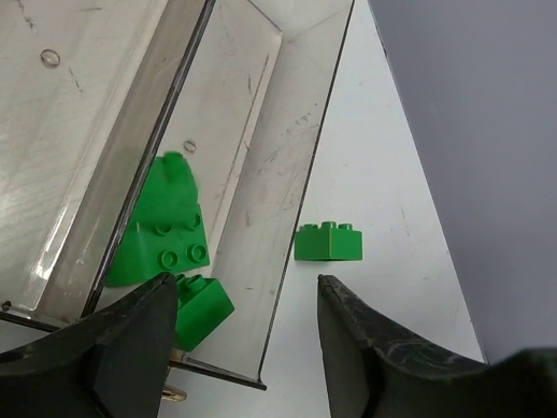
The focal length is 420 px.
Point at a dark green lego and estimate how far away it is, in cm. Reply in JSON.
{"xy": [331, 242], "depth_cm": 25.8}
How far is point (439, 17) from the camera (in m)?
0.376
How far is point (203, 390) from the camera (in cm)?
23.0
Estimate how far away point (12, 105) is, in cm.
18.0
